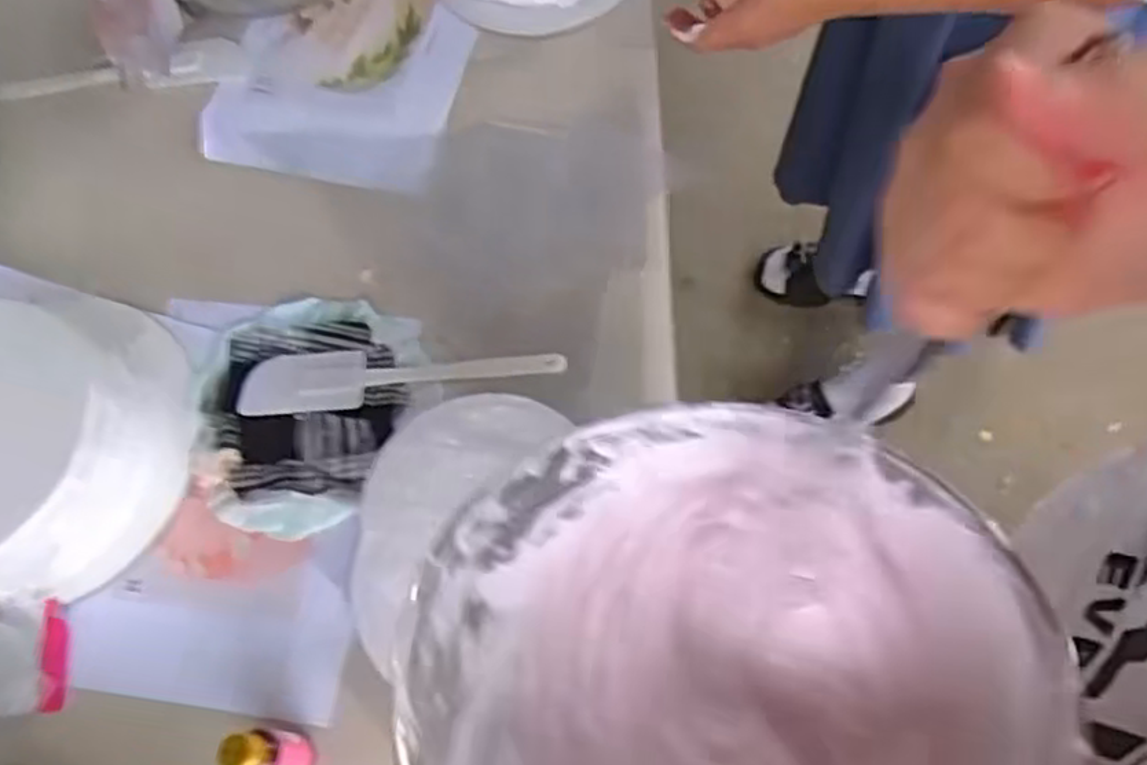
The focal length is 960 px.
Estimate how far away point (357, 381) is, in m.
0.69
